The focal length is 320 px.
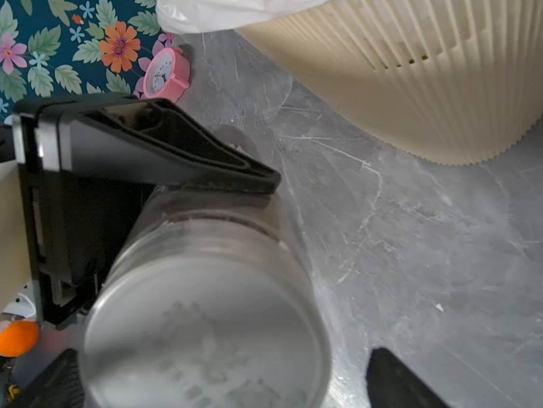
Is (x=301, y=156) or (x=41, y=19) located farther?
(x=41, y=19)

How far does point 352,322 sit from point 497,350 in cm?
11.3

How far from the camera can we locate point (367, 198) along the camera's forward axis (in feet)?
1.245

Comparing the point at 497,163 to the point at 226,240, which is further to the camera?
the point at 497,163

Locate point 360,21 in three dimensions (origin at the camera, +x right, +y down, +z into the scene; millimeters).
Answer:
(37, -72, 141)

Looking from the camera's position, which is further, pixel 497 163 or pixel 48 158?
pixel 497 163

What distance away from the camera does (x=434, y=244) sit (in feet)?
1.106

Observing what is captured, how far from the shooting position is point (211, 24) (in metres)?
0.150

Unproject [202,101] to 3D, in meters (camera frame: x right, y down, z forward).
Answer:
(-0.131, -0.182, 0.584)

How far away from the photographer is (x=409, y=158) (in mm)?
366

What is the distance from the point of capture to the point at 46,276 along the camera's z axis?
0.129 metres

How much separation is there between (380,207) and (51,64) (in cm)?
67.3

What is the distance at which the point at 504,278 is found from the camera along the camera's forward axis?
12.03 inches

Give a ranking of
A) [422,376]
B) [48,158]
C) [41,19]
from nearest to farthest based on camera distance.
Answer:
[48,158] → [422,376] → [41,19]

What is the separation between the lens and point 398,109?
23.0cm

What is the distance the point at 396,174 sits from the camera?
369 millimetres

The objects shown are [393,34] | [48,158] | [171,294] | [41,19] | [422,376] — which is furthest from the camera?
[41,19]

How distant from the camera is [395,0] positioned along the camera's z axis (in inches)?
5.17

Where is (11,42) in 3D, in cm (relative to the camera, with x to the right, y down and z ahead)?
(-50.2, -29.1, 52.8)

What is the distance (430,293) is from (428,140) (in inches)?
5.28

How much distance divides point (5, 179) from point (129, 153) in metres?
0.052

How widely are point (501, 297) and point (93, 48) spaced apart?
2.533 feet

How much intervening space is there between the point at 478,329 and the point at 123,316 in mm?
313
